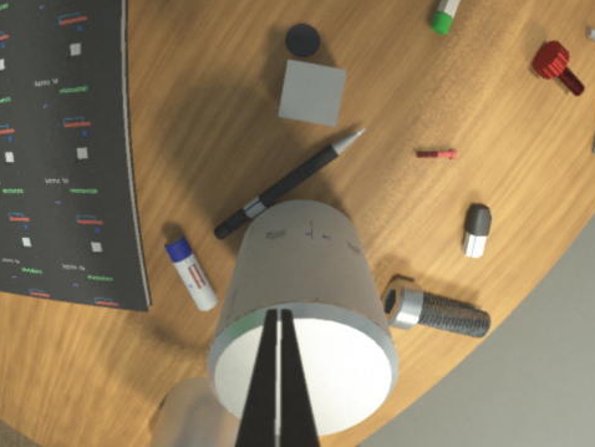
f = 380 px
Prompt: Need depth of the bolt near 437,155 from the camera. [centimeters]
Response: Approx. 20.3 cm.

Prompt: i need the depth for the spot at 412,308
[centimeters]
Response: Approx. 21.4 cm.

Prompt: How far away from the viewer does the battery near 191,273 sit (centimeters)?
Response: Approx. 22.3 cm.

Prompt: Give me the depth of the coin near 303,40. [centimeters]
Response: Approx. 18.2 cm.

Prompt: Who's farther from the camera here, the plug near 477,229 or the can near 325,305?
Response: The plug.

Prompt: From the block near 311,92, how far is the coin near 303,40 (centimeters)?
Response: Approx. 3.8 cm.

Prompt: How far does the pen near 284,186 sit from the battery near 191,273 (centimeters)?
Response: Approx. 7.9 cm.

